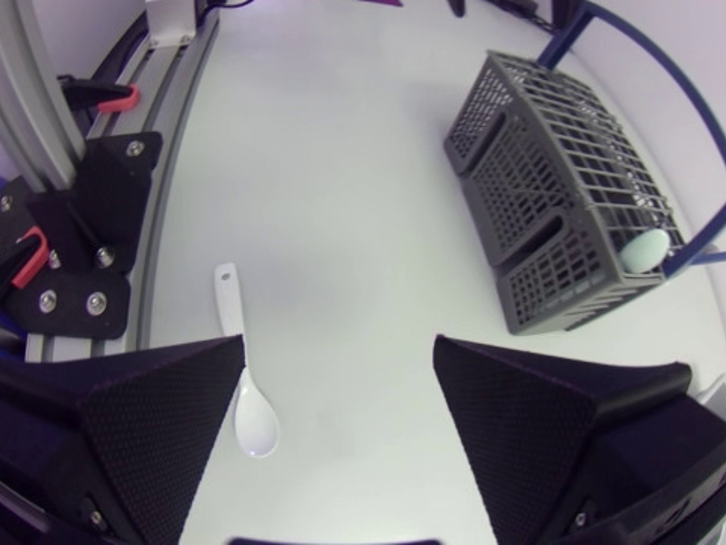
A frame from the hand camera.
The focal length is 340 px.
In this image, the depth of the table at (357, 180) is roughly 0.29 metres.
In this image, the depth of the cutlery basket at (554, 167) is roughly 0.20 metres.
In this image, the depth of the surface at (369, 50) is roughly 0.40 metres.
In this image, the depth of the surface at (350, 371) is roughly 0.22 metres.
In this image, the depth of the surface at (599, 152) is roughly 0.21 metres.
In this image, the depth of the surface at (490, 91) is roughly 0.25 metres.
